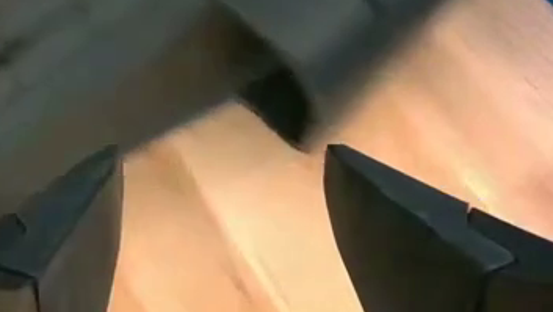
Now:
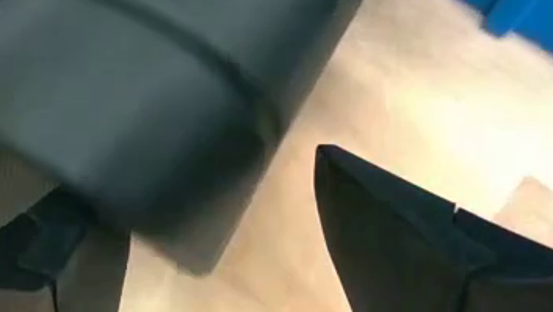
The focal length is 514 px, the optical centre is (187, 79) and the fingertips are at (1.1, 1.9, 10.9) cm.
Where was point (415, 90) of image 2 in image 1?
[496, 69]
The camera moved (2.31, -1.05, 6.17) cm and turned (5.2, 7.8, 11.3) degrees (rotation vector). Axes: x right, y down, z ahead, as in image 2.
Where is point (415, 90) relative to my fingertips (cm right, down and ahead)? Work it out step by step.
Same point in image 1: (496, 69)
Lens distortion: small
With the camera's turn undone = (496, 69) rotated by (-5.2, -7.8, -11.3) degrees = (404, 65)
Parallax in y = 65 - 90 = -25 px
Pixels from centre = 65 - 79 = -14 px
Depth = (focal length × move down - pixels from centre × move ahead) / parallax = (514 × (-1.05) - (-14) × 6.17) / (-25) = (-539.7 - (-86.38)) / (-25) = -453.32 / (-25) = 18.1 cm
Right of the camera = (x - centre x) × depth / focal length = (415 - 187) × 18.1 / 514 = 8.0 cm
Down from the camera = (y - centre y) × depth / focal length = (90 - 79) × 18.1 / 514 = 0.4 cm
Offset = (right, down, depth) - fingertips = (8.0, 0.4, 18.1) - (1.1, 1.9, 10.9) = (6.9, -1.5, 7.2) cm
If I closed now, would that point be between the fingertips? no
